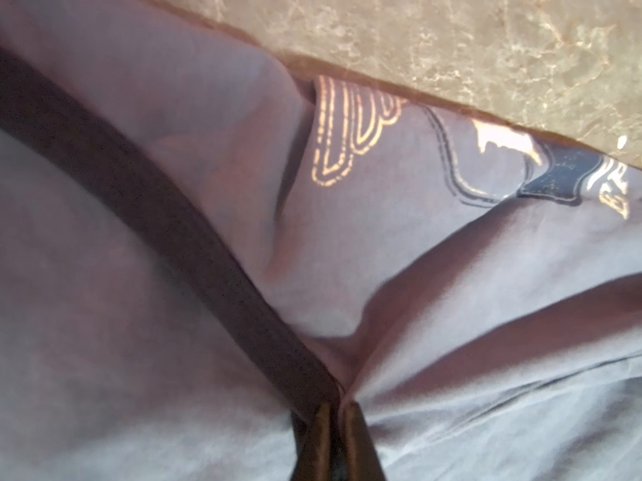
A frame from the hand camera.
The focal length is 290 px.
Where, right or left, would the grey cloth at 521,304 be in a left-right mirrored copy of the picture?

left

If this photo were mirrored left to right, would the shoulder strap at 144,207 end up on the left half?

no

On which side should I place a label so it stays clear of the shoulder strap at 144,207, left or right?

right

